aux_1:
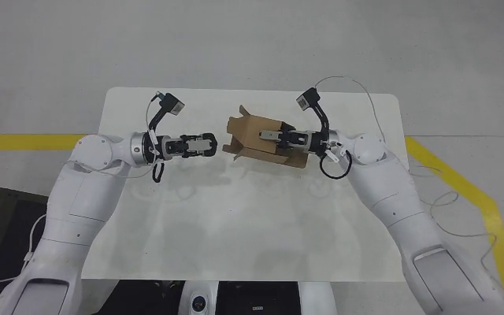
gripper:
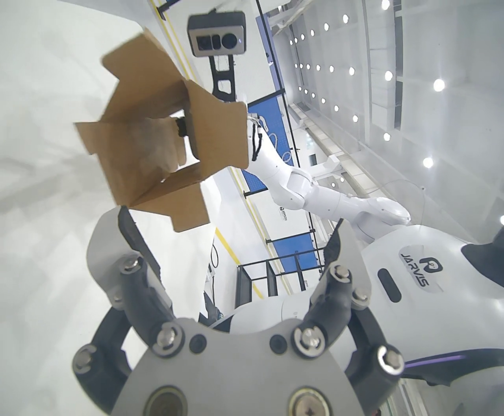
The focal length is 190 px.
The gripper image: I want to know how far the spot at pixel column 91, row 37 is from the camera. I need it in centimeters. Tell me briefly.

Its depth is about 30.2cm.

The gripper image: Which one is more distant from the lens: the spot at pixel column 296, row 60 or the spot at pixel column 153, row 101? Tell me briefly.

Farther: the spot at pixel column 296, row 60

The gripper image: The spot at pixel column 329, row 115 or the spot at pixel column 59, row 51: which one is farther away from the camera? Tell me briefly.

The spot at pixel column 329, row 115.

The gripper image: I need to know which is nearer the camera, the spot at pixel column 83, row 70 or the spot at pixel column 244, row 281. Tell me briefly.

Pretty sure it's the spot at pixel column 83, row 70.

